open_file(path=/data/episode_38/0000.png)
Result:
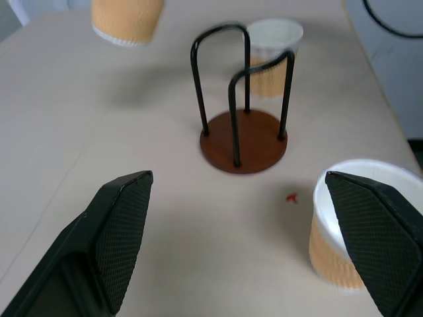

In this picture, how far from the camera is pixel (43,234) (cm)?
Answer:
roughly 27.2 cm
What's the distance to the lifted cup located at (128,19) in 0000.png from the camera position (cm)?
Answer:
roughly 25.1 cm
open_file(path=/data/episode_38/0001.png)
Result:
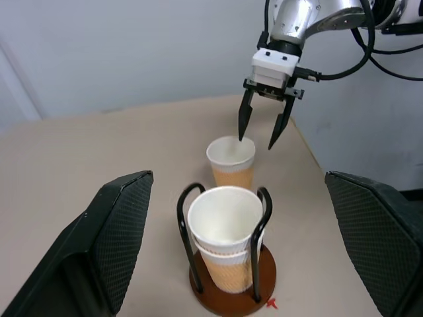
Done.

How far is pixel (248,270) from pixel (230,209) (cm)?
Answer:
roughly 6.5 cm
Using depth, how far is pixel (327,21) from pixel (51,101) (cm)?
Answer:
roughly 86.4 cm
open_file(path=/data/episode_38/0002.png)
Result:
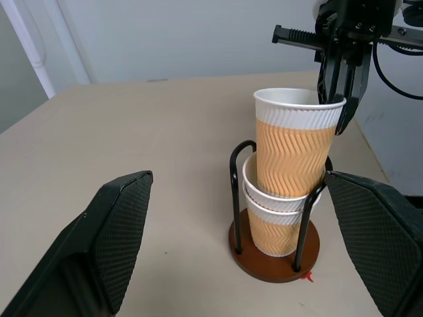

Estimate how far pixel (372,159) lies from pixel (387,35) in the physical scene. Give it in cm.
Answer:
roughly 24.9 cm
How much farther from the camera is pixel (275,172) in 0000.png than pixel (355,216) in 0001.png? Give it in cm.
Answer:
20.3 cm
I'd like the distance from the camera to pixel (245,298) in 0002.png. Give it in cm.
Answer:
roughly 26.5 cm
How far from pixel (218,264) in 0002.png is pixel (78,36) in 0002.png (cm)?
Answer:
roughly 86.9 cm
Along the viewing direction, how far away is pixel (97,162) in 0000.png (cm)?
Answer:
roughly 32.9 cm
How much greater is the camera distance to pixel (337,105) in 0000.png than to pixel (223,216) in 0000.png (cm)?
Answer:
roughly 8.0 cm
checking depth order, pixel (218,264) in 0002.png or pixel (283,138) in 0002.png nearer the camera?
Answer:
pixel (283,138) in 0002.png
